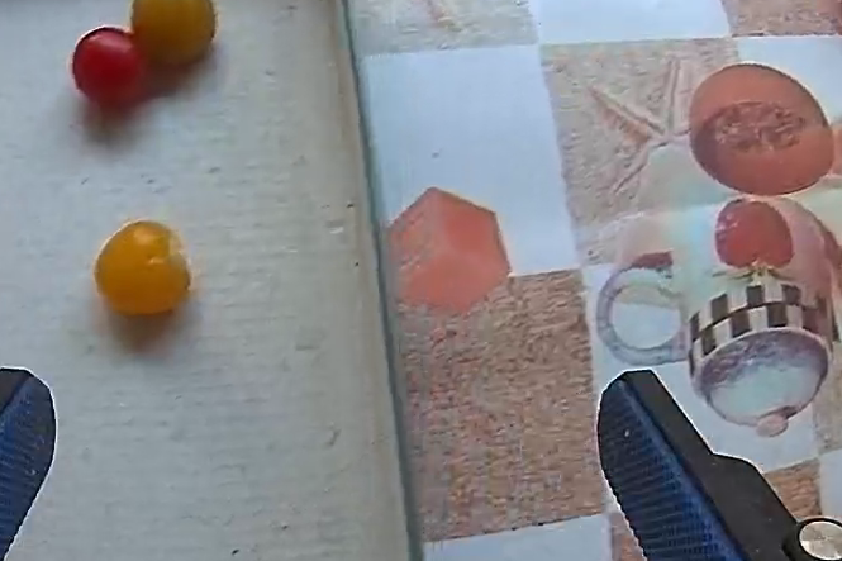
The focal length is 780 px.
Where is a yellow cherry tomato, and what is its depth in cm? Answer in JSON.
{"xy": [138, 274], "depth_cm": 17.0}
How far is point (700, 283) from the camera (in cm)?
19.1
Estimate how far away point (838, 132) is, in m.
0.205
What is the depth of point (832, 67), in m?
0.212
